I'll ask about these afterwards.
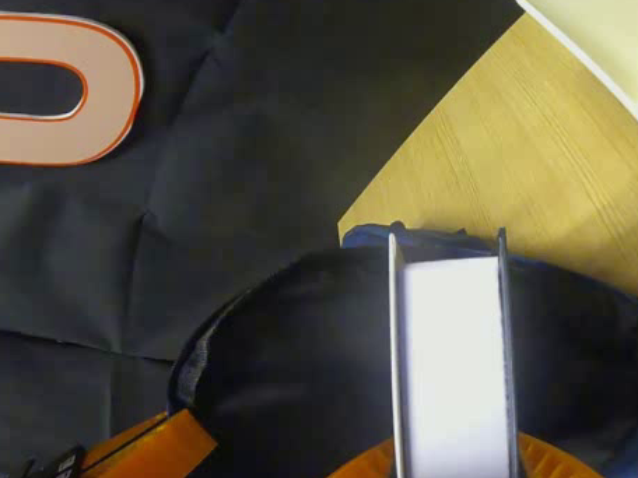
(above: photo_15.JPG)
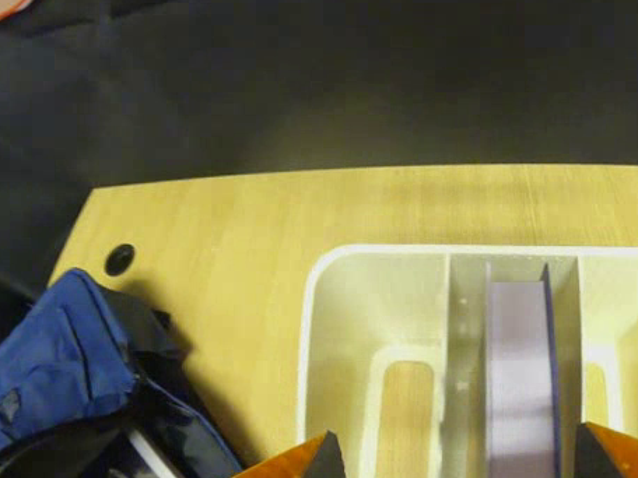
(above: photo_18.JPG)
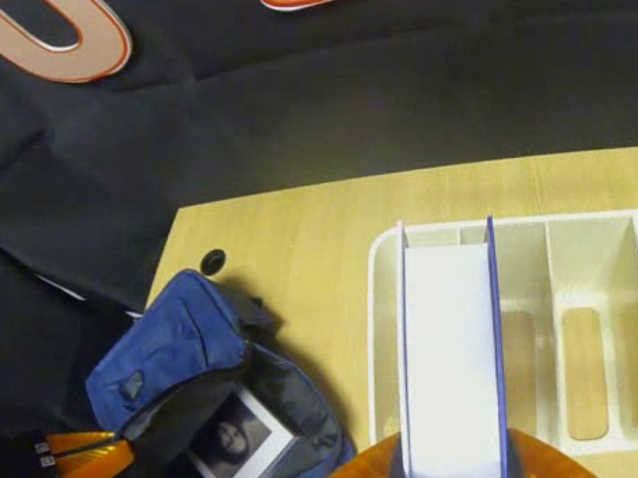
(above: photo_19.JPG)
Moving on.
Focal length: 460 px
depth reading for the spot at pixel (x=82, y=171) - 73.5 centimetres
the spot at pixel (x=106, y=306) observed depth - 96.8 centimetres
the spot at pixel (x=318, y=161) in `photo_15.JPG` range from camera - 65.0 centimetres
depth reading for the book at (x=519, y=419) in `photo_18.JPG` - 16.5 centimetres
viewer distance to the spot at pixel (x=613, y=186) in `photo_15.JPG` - 32.4 centimetres
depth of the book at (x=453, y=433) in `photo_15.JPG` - 10.3 centimetres
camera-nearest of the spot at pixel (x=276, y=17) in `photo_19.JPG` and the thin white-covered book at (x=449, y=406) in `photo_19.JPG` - the thin white-covered book at (x=449, y=406) in `photo_19.JPG`
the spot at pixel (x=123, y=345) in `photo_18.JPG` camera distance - 38.9 centimetres
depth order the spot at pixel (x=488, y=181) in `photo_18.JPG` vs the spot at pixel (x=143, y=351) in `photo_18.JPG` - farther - the spot at pixel (x=488, y=181) in `photo_18.JPG`
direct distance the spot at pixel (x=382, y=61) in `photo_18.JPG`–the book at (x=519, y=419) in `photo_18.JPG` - 33.2 centimetres
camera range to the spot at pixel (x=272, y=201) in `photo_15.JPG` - 71.4 centimetres
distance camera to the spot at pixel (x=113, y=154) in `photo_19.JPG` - 68.8 centimetres
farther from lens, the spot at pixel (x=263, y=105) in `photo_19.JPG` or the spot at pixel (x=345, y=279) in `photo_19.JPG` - the spot at pixel (x=345, y=279) in `photo_19.JPG`
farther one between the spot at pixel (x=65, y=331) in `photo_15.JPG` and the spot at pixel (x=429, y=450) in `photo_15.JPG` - the spot at pixel (x=65, y=331) in `photo_15.JPG`
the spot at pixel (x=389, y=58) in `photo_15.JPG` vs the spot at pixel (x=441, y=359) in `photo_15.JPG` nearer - the spot at pixel (x=441, y=359) in `photo_15.JPG`
